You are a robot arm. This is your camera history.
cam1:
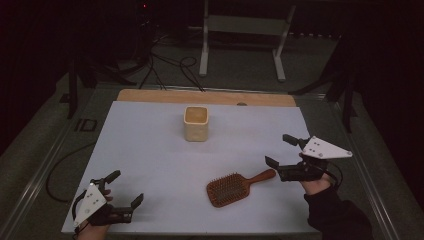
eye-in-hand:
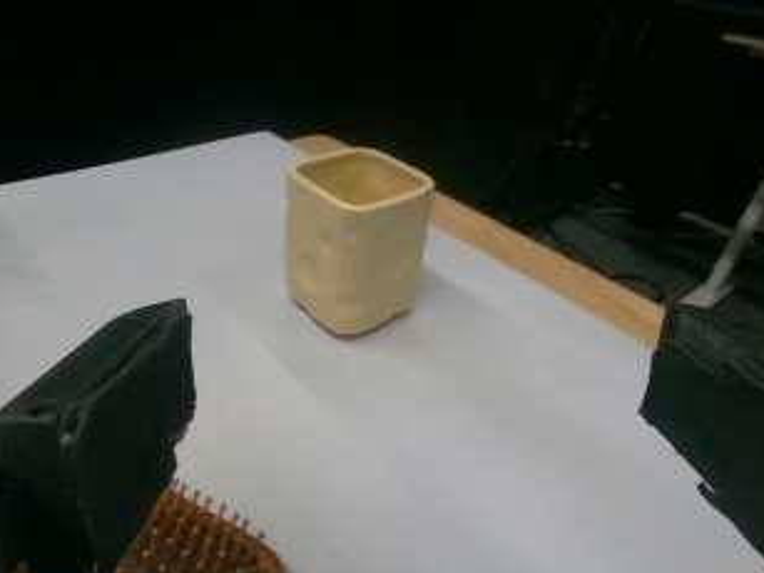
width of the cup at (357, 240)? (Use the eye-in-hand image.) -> about 97 mm
